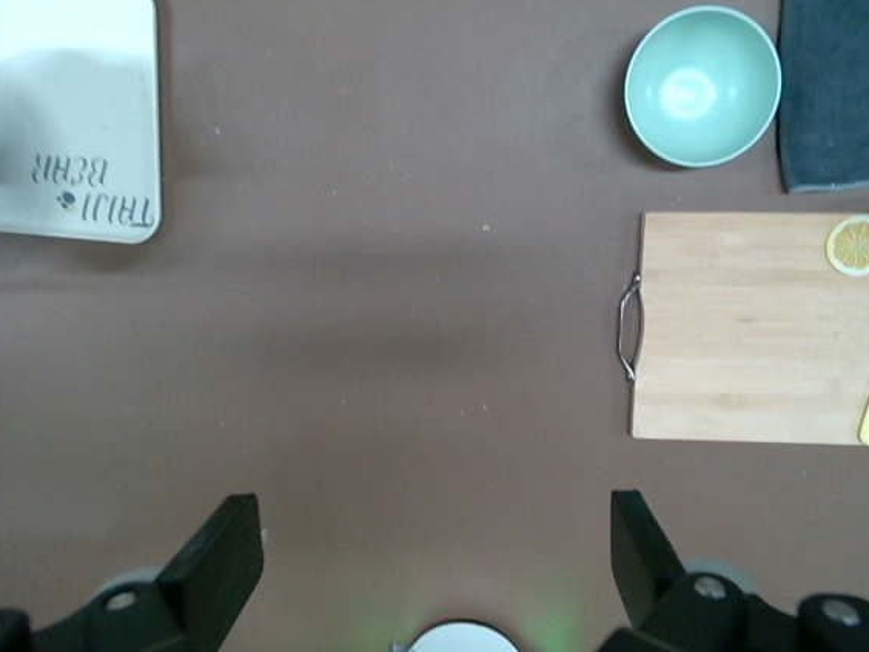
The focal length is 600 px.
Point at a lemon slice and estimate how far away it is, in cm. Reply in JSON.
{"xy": [858, 244], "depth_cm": 57.1}
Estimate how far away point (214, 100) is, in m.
0.598
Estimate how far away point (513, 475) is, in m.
0.656
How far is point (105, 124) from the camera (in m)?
0.607
